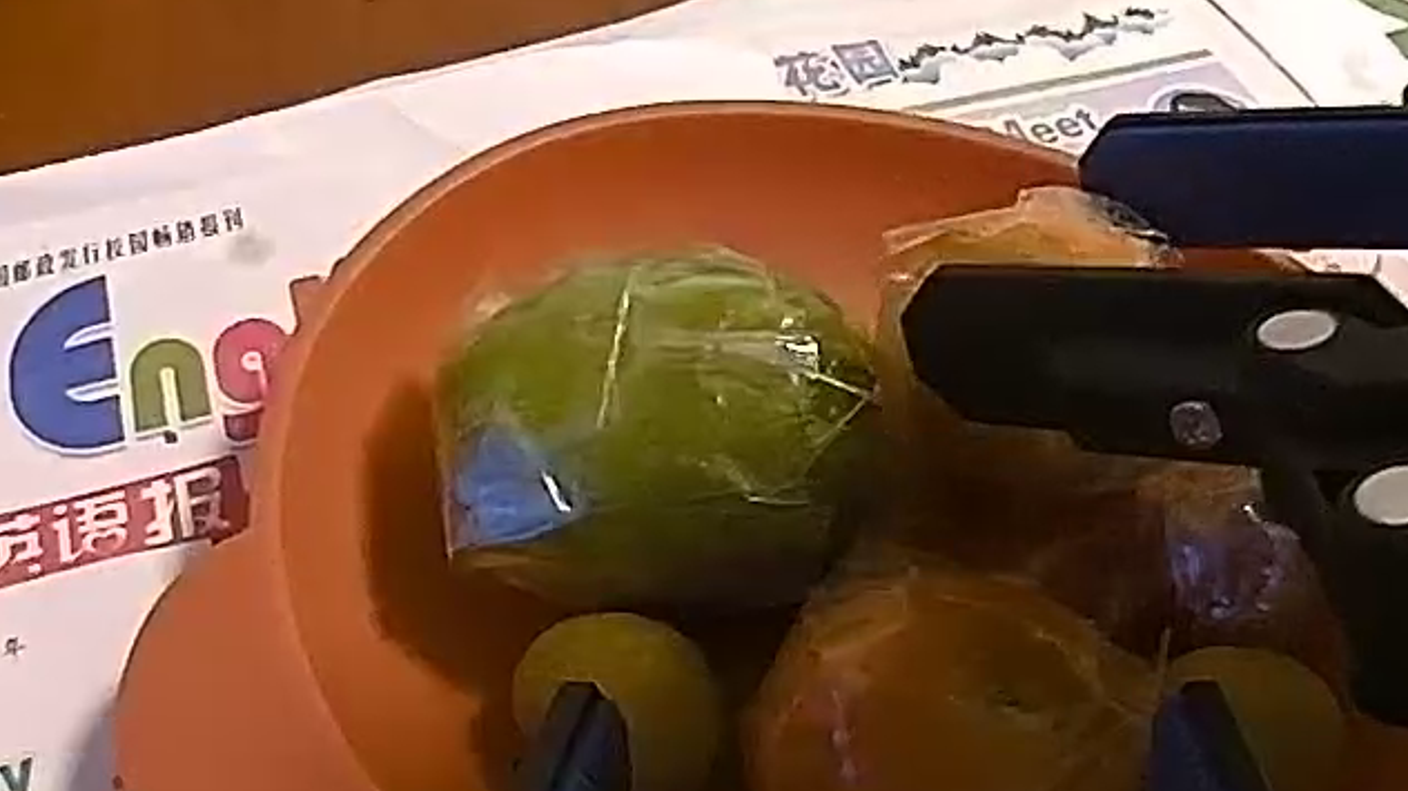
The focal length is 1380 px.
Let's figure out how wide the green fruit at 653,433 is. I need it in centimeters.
4.9 centimeters

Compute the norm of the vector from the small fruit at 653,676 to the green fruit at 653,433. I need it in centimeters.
2.6 centimeters

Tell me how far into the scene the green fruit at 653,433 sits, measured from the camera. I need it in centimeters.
14.5 centimeters

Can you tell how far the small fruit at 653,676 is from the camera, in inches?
5.7 inches

